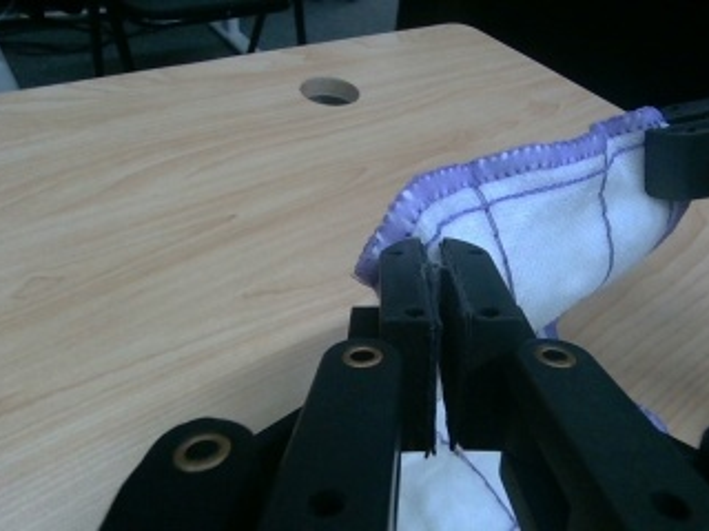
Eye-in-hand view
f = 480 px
Distance from camera: which is greater, the point at 355,144 or the point at 235,288? -> The point at 355,144.
depth from camera for the point at 204,217
(Unit: cm) -> Approx. 28.2 centimetres.
In terms of distance from the camera, by what margin does the point at 167,394 exceed the point at 548,290? (Unit: cm) -> Approx. 8.4 centimetres.
Which has the lower depth value, the point at 324,313 or the point at 233,386? -> The point at 233,386.
